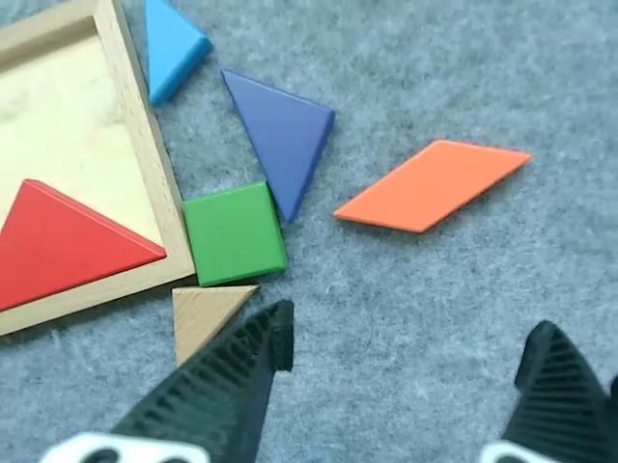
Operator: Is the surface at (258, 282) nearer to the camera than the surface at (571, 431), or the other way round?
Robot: surface at (571, 431)
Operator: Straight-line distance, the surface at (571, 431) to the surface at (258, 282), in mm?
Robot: 127
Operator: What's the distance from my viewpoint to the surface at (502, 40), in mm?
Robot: 172
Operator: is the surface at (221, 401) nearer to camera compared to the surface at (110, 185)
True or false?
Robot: True
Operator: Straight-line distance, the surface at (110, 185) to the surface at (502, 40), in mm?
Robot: 171
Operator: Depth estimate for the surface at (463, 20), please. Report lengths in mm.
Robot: 174
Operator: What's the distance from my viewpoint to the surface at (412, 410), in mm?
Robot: 179
